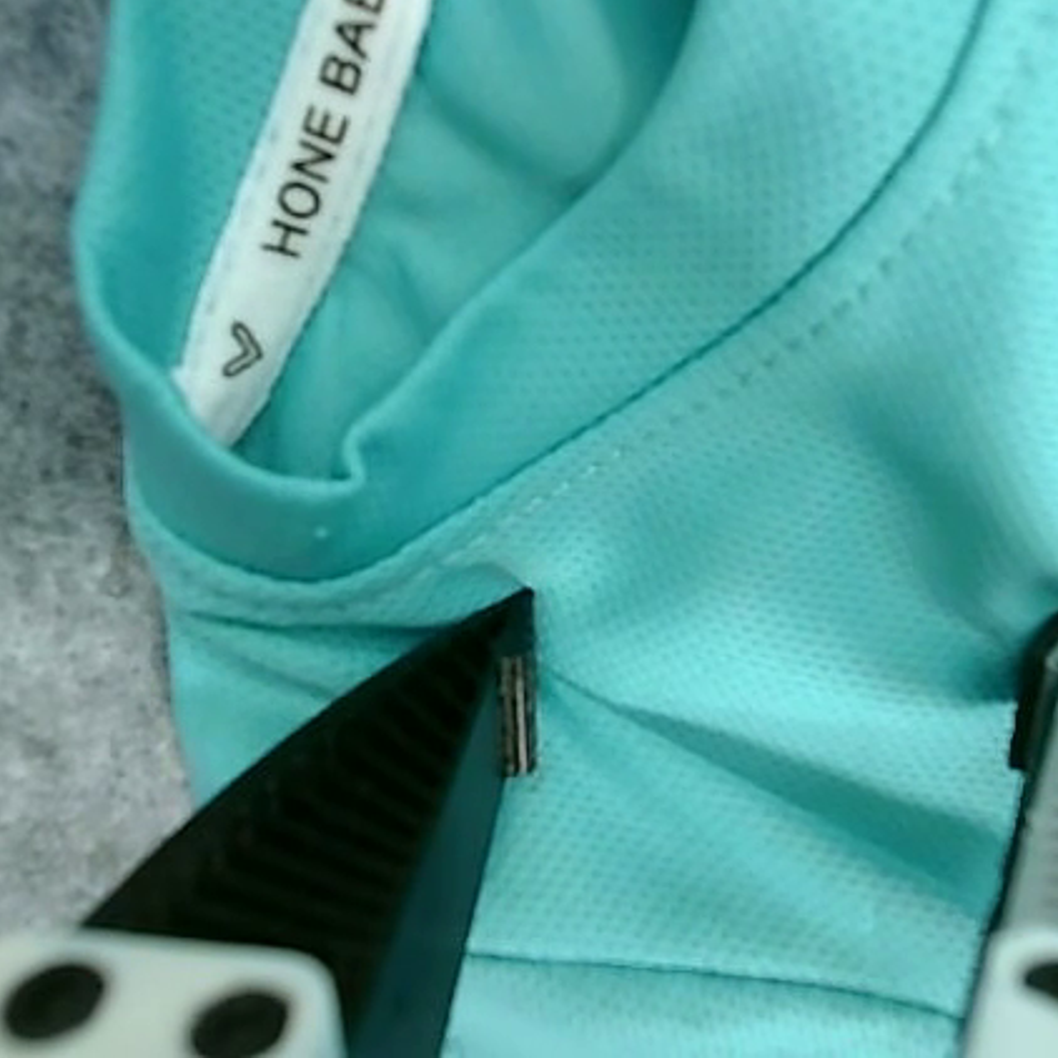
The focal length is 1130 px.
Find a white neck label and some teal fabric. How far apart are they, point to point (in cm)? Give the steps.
White neck label: at (359, 31), depth ≈ 9.8 cm
Teal fabric: at (868, 269), depth ≈ 10.1 cm
Difference across the image ≈ 4.9 cm
Depth difference = 10.1 - 9.8 = 0.3 cm
Straight-line distance = √(difference across the image² + depth difference²) = √(4.9² + 0.3²) = 4.9 cm
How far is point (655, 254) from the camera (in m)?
0.103
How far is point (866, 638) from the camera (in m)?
0.120
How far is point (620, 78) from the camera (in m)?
0.102
